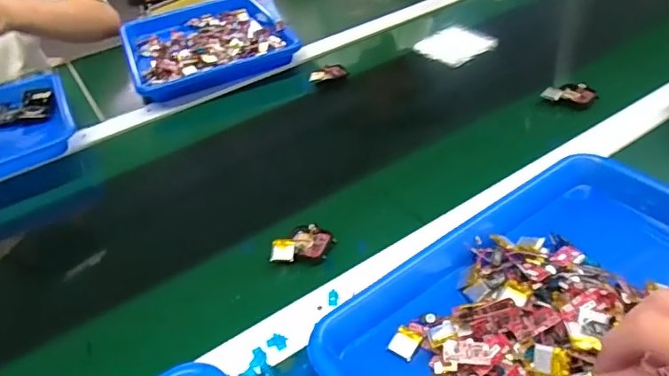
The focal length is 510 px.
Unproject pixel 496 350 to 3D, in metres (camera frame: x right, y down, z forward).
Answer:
(0.107, 0.108, 0.337)

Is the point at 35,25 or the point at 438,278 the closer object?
the point at 438,278

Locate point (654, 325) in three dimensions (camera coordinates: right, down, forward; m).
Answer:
(0.152, 0.066, 0.242)

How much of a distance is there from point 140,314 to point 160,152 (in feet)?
1.169

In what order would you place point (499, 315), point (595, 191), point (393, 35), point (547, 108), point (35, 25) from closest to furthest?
point (499, 315) < point (595, 191) < point (547, 108) < point (35, 25) < point (393, 35)

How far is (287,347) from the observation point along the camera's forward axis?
389mm

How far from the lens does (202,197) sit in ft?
3.889

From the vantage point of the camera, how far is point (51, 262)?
1112 mm

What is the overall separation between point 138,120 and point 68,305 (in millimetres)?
643

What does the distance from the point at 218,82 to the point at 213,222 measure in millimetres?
540

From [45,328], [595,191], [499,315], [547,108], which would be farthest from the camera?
[45,328]

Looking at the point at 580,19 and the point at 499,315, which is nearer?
the point at 499,315

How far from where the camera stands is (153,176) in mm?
1142

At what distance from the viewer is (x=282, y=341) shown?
39.2cm

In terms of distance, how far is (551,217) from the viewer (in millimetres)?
503

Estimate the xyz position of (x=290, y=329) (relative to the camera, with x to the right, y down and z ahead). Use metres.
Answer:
(-0.034, 0.111, 0.400)

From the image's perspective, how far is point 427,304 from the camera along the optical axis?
1.346ft

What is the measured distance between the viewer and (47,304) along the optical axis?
1107 millimetres

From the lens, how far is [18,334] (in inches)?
41.94

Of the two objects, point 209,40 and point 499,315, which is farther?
point 209,40

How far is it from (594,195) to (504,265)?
0.148 meters

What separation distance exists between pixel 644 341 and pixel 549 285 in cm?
13.4

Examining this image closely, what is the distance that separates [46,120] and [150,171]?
44.4 cm
